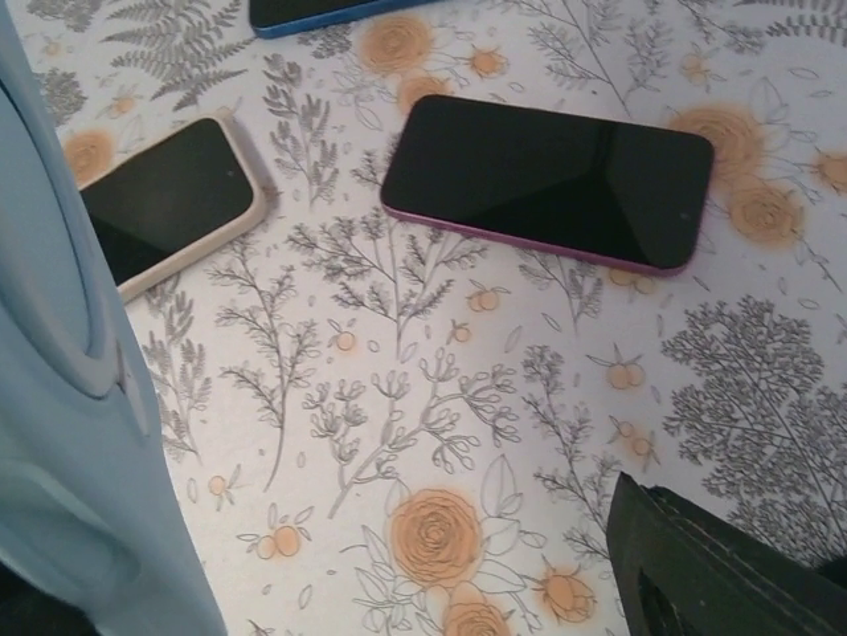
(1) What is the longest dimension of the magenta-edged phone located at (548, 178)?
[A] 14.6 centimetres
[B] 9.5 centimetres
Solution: [A] 14.6 centimetres
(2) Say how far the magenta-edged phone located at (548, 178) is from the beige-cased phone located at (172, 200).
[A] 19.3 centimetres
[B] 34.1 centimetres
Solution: [A] 19.3 centimetres
